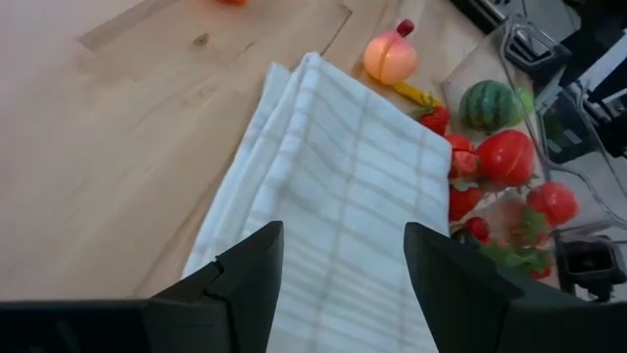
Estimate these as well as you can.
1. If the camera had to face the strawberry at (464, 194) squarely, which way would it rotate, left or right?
right
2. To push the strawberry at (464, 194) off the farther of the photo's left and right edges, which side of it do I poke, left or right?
right
